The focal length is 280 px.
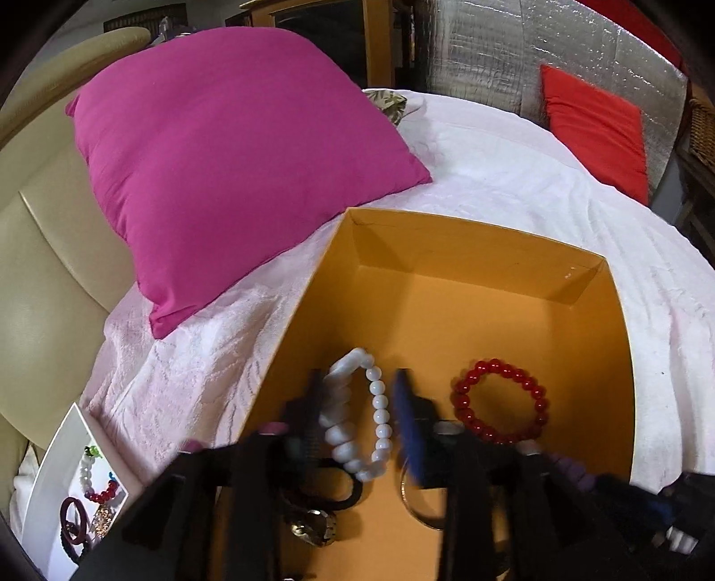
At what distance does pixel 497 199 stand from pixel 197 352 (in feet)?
1.264

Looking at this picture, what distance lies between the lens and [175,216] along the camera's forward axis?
0.561 feet

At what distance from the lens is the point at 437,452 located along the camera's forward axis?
0.069 meters

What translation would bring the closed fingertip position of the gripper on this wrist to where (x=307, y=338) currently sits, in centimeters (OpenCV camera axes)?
(-2.9, -1.7, 2.7)

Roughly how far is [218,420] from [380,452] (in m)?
0.117

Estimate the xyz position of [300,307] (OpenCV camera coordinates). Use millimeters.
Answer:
(-30, 0, 146)

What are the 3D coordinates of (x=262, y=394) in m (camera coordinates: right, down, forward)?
(-0.046, 0.042, 0.122)

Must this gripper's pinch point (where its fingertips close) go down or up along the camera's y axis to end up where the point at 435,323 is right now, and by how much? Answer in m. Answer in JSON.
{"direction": "up", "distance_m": 0.023}

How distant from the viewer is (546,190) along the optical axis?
0.338m

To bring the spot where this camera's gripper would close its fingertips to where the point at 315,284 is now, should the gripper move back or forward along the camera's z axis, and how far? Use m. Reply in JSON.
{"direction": "forward", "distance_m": 0.026}

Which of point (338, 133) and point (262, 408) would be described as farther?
point (338, 133)

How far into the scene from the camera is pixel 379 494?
131mm

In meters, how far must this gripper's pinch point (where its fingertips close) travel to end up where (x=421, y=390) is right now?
0.056

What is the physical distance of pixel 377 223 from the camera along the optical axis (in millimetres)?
192

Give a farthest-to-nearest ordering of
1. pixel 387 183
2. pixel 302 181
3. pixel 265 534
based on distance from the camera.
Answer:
pixel 387 183 → pixel 302 181 → pixel 265 534

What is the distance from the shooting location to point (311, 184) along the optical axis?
0.235 metres

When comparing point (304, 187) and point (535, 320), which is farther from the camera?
point (304, 187)

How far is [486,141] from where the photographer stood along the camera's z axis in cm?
37.9

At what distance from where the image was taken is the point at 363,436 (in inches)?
5.96

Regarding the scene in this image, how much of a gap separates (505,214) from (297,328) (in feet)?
0.932

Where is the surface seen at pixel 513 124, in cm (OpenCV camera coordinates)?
(31.0, -36.1, 38.9)

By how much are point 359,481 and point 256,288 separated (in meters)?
0.176

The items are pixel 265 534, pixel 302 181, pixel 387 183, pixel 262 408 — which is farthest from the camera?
pixel 387 183

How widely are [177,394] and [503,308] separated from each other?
0.270m

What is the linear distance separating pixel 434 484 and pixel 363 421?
0.315 ft

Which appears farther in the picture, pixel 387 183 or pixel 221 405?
pixel 387 183

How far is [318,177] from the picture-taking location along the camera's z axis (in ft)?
0.779
